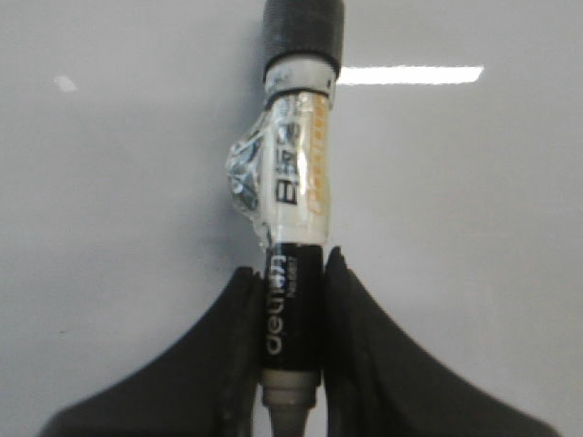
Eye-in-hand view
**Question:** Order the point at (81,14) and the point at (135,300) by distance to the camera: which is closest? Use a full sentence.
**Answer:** In the comparison between the point at (81,14) and the point at (135,300), the closer to the camera is the point at (81,14).

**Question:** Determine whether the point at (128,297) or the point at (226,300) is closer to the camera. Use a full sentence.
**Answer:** Comparing the point at (128,297) with the point at (226,300), the nearer to the camera is the point at (226,300).

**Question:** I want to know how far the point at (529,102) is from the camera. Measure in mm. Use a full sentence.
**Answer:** Judging by eye, the point at (529,102) is 154mm from the camera.

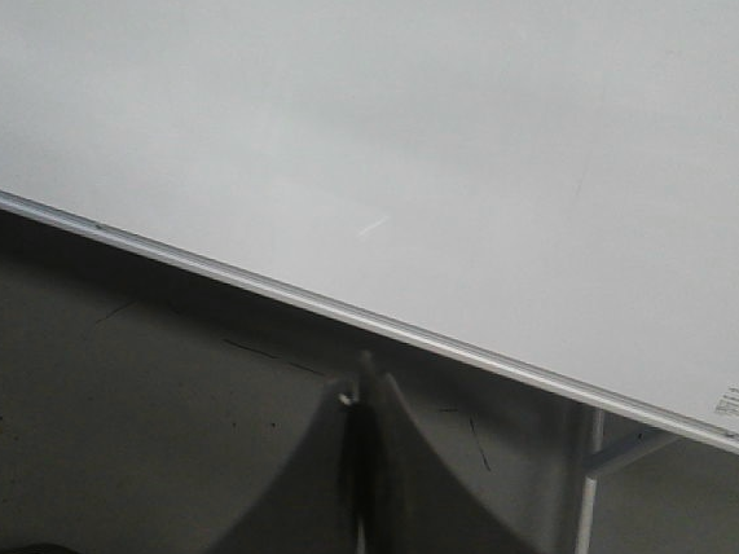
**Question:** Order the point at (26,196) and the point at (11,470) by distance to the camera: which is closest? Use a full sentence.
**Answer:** In the comparison between the point at (26,196) and the point at (11,470), the closer to the camera is the point at (26,196).

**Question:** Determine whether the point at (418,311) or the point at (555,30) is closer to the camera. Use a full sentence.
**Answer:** Comparing the point at (418,311) with the point at (555,30), the nearer to the camera is the point at (555,30).

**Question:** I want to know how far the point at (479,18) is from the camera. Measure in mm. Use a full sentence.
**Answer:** Judging by eye, the point at (479,18) is 384mm from the camera.

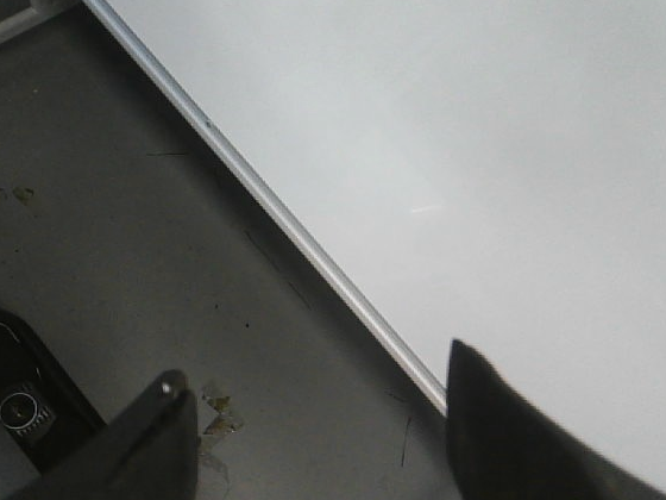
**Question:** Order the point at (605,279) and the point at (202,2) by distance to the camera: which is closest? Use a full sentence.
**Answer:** In the comparison between the point at (605,279) and the point at (202,2), the closer to the camera is the point at (605,279).

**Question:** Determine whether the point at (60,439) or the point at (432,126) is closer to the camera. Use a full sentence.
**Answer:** Comparing the point at (60,439) with the point at (432,126), the nearer to the camera is the point at (432,126).

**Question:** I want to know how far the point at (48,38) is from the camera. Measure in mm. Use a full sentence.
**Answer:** Judging by eye, the point at (48,38) is 1138mm from the camera.

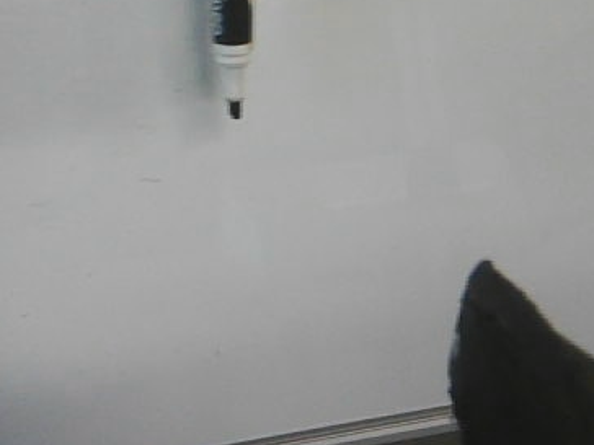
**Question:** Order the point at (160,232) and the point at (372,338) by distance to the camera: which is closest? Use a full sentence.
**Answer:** In the comparison between the point at (160,232) and the point at (372,338), the closer to the camera is the point at (160,232).

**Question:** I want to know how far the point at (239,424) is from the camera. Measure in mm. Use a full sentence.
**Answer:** Judging by eye, the point at (239,424) is 406mm from the camera.

